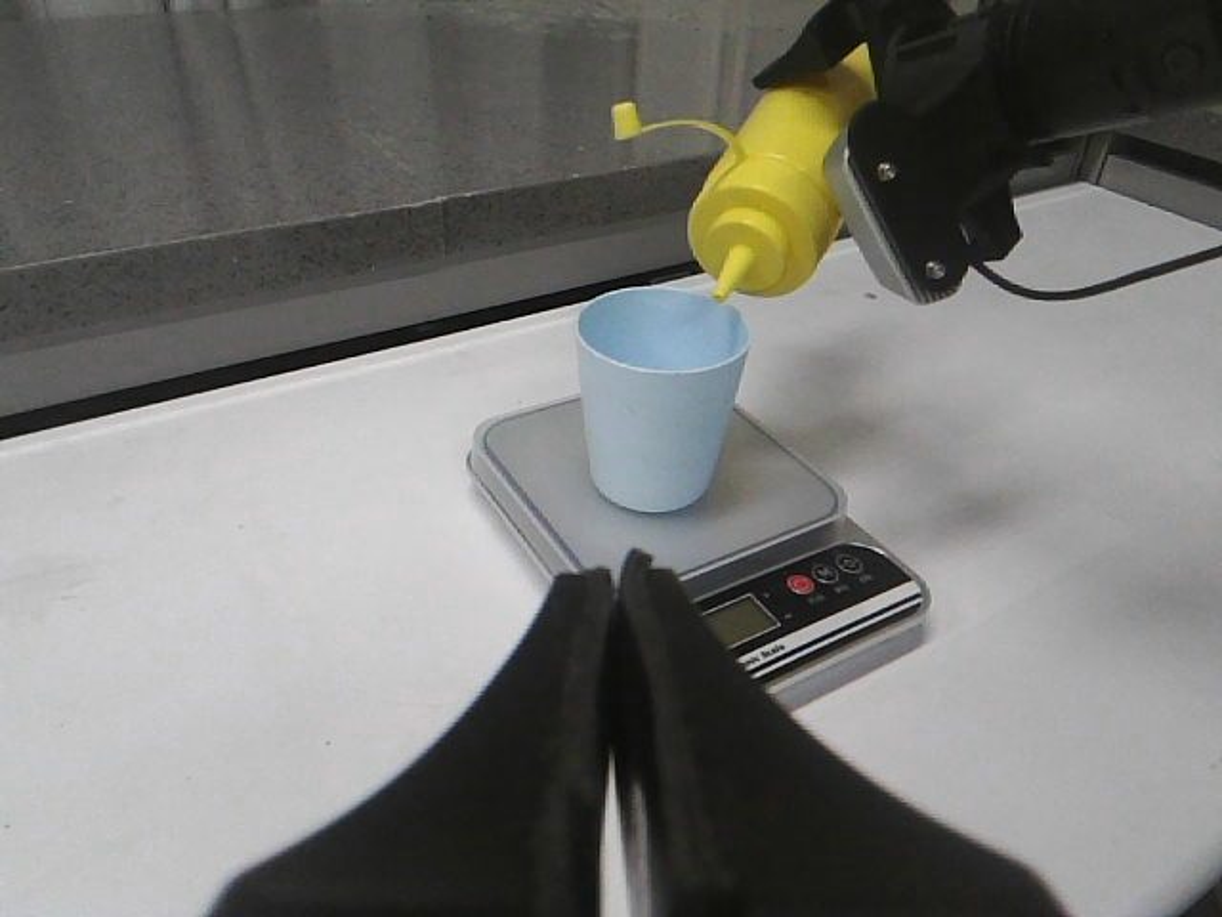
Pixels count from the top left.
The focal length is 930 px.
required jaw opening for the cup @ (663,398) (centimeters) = 6.6
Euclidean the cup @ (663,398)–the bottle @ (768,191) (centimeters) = 9.4
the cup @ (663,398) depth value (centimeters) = 37.6
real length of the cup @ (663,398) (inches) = 4.1
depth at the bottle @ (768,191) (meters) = 0.379
